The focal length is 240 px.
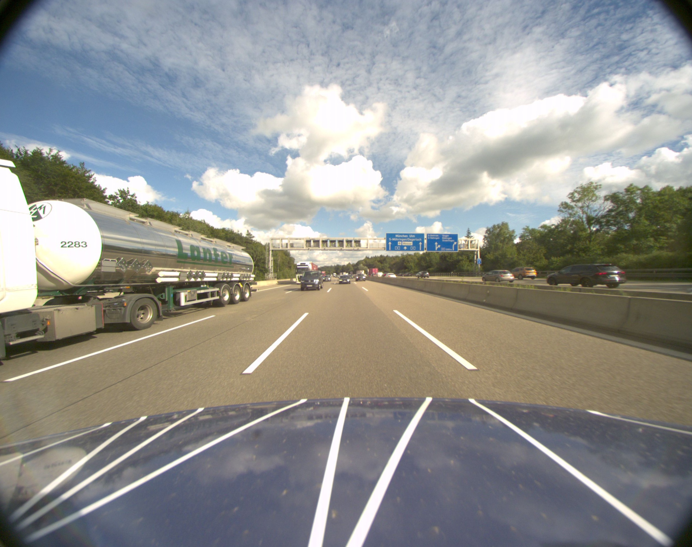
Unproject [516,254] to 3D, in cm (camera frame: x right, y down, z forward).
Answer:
(3513, -452, 5051)

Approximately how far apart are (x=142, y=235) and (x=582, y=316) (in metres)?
13.1

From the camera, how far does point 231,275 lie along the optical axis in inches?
543

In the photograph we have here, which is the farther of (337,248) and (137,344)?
(337,248)

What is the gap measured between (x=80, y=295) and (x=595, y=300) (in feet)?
44.6

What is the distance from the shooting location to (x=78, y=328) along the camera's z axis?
18.8 ft

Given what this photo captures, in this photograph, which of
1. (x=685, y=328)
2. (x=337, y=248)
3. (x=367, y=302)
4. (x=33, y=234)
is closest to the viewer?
(x=685, y=328)

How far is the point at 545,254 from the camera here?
56978 mm

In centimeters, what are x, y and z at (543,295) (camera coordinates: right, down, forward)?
(627, 62, 775)

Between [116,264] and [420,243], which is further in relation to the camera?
[420,243]

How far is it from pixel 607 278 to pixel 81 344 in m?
25.0

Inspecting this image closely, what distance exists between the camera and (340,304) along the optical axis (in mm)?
13080

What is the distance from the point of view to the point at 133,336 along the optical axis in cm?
724

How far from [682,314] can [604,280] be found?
577 inches

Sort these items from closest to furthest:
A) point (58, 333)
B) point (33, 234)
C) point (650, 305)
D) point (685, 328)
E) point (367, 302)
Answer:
point (685, 328) < point (33, 234) < point (58, 333) < point (650, 305) < point (367, 302)

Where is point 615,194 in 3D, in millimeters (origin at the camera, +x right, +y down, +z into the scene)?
(35878, -10859, 32536)

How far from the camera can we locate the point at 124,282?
289 inches

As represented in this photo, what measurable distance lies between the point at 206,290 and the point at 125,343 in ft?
17.6

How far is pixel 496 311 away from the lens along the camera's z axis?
943 centimetres

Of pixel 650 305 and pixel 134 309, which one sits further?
pixel 134 309

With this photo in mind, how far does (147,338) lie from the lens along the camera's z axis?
22.7 feet

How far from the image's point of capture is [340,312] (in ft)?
34.4

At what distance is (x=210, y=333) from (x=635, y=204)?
47.7 m
